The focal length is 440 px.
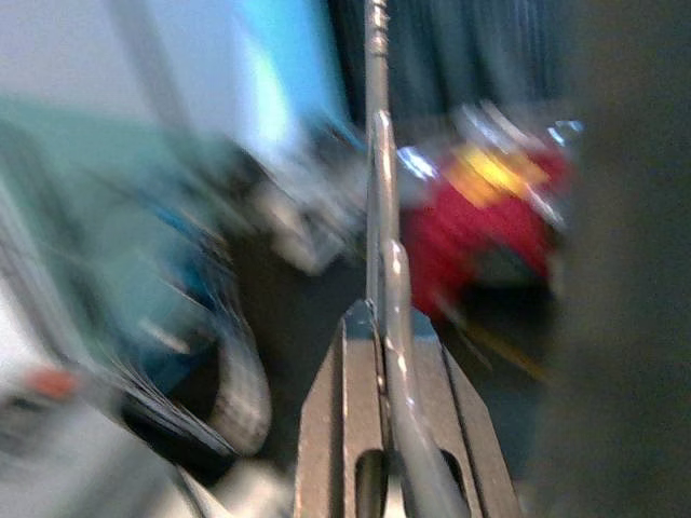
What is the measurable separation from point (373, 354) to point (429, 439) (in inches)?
0.72

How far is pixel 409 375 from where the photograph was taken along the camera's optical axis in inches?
3.03

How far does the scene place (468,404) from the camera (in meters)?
0.075

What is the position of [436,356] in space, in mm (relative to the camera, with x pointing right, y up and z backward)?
(17, -19, -82)

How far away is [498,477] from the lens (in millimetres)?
66

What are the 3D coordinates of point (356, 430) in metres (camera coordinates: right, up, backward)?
(0.002, -0.028, -0.069)

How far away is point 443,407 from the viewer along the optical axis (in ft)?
0.241

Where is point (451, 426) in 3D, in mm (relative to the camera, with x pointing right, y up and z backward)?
(17, -28, -71)

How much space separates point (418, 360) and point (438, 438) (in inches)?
0.59

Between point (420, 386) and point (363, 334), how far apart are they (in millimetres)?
15

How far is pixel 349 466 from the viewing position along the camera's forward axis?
65 millimetres

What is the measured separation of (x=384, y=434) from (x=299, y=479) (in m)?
0.015

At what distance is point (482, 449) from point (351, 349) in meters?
0.028

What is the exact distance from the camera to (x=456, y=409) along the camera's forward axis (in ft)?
0.241

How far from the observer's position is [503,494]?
0.211 feet

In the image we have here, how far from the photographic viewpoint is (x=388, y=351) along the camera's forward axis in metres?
0.082

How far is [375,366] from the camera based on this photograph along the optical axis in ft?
0.261
